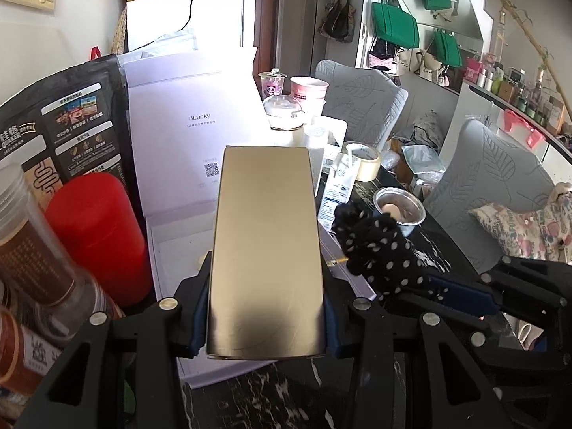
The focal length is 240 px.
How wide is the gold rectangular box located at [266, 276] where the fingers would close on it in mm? 43
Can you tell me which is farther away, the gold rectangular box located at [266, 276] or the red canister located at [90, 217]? red canister
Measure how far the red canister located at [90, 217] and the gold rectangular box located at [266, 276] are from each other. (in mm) 186
